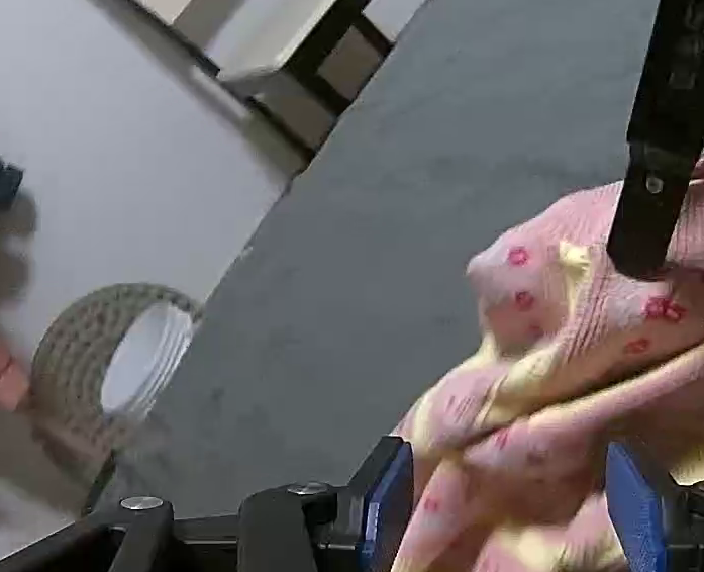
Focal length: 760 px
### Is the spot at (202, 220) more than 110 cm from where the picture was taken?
Yes

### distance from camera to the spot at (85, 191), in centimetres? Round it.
163 cm

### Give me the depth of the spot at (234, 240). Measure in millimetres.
1828 mm

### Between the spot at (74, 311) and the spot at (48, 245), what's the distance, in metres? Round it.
0.16 m

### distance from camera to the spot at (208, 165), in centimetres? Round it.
176 cm

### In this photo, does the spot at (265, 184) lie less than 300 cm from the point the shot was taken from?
Yes

